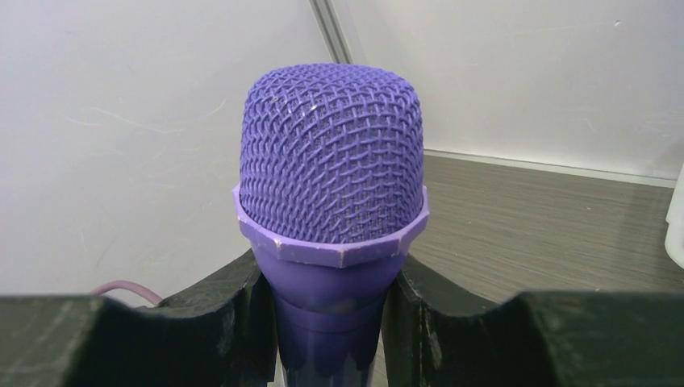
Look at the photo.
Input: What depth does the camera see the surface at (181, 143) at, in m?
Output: Roughly 0.575 m
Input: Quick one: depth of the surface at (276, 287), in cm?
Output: Roughly 9.0 cm
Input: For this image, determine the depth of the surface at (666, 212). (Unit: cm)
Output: Roughly 48.2 cm
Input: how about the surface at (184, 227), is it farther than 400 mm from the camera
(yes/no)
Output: Yes
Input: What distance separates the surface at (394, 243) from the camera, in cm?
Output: Roughly 7.9 cm
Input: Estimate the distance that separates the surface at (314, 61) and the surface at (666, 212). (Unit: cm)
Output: Roughly 64.5 cm
